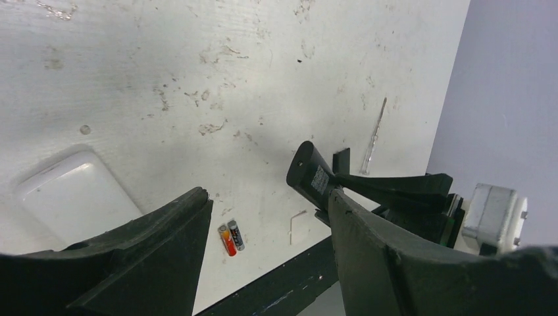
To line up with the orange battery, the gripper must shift left.
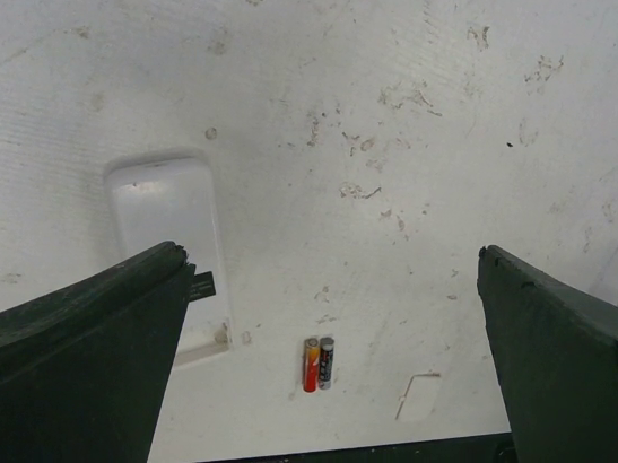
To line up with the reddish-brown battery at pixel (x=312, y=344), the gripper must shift left.
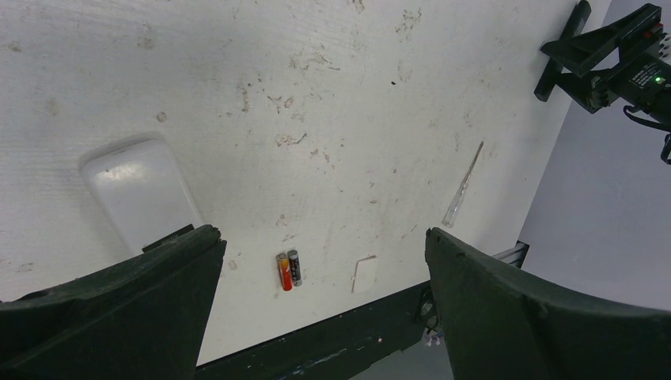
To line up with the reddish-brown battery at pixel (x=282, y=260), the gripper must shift left.
